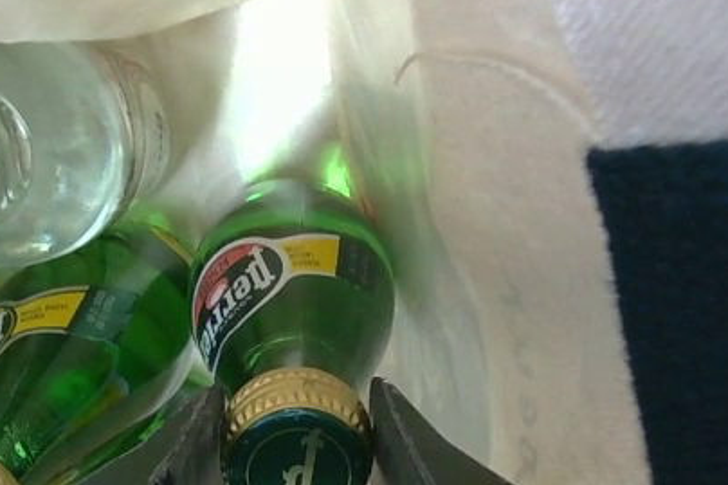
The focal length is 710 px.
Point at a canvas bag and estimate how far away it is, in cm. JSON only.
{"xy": [498, 13], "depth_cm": 7.1}
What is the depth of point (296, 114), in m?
0.28
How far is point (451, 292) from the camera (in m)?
0.15
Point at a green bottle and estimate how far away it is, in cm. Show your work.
Location: (294, 292)
Edges: (202, 355), (381, 355)
Apparent span = 381 - 202 = 179 px
Physical span ≈ 4.5 cm
Distance from the camera = focal length × physical span / apparent span = 710 × 4.5 / 179 = 17.8 cm
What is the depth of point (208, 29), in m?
0.27
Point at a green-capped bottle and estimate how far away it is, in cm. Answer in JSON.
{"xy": [9, 150], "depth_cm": 15.2}
